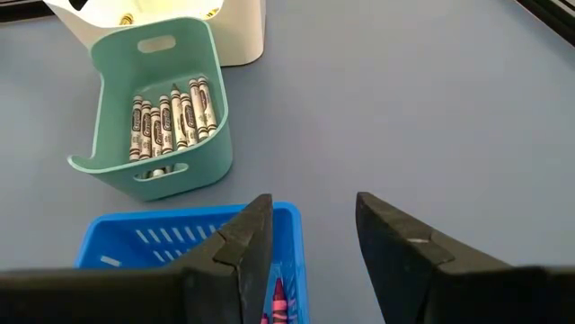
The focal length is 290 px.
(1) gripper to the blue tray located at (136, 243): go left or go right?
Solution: left
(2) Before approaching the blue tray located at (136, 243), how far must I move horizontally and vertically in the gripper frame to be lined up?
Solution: left by 9.8cm; down by 4.9cm
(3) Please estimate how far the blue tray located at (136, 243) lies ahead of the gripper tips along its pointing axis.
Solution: 4.5cm
